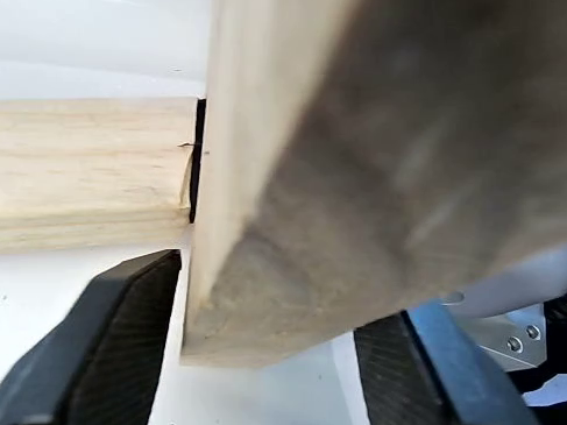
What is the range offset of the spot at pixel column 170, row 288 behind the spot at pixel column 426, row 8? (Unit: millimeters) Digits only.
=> 53
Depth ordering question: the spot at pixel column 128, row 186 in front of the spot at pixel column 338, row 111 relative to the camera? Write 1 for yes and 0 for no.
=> 0
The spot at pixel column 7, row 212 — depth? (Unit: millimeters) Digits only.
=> 95
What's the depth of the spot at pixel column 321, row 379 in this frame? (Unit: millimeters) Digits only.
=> 103
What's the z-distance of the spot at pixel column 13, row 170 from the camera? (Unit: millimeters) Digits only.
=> 100
